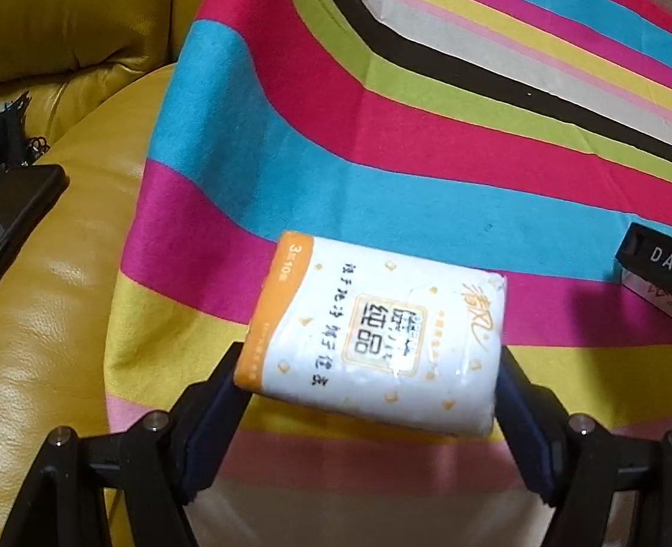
Is the spot at x=602, y=365 nearer to the camera than the spot at x=175, y=19, or the other way round? The spot at x=602, y=365
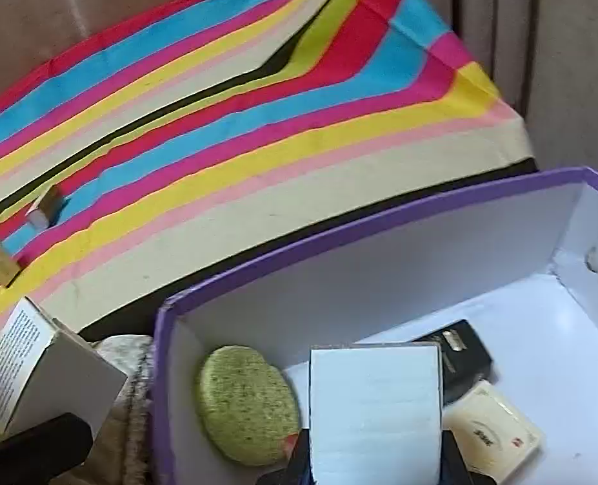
Is the spot at x=335, y=237 nearer to the camera than the spot at x=368, y=290, or the other way round? The spot at x=335, y=237
